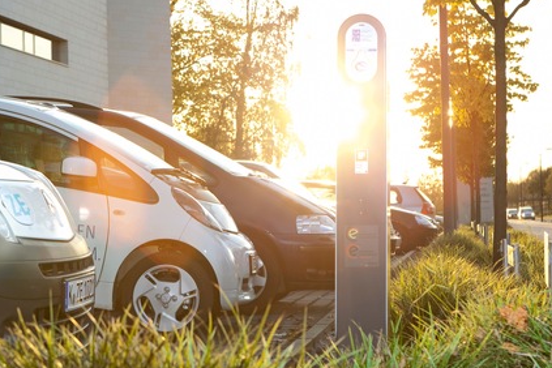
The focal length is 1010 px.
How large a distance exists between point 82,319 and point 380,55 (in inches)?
99.7

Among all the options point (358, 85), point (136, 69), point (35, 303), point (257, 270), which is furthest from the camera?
point (136, 69)

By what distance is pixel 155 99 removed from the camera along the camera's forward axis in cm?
4202

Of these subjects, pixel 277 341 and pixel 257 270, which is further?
pixel 257 270

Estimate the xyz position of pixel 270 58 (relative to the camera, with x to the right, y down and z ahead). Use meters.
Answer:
(-0.25, -5.88, 47.16)

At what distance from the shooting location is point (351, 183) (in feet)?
20.9

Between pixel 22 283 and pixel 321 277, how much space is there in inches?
185

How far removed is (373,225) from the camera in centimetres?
637

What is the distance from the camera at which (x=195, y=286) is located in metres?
7.21

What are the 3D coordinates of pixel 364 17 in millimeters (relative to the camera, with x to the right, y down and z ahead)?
(555, -1044, 6366)

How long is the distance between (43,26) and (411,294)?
28722 mm

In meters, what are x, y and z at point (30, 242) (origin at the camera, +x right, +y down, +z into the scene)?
(-1.11, 0.26, 4.54)

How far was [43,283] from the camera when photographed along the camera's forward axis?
4.48 meters

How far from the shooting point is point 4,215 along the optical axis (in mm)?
4463

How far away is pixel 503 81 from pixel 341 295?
27.1 feet

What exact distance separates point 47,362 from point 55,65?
108ft

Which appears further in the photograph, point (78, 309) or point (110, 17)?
point (110, 17)

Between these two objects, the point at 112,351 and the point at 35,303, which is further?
the point at 35,303

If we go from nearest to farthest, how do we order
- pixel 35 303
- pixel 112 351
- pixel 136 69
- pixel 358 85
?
pixel 112 351
pixel 35 303
pixel 358 85
pixel 136 69

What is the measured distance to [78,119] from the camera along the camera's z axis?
24.7 ft

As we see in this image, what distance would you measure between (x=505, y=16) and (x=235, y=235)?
7746 millimetres

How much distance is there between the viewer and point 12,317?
4.26 m

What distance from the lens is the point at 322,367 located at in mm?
3364
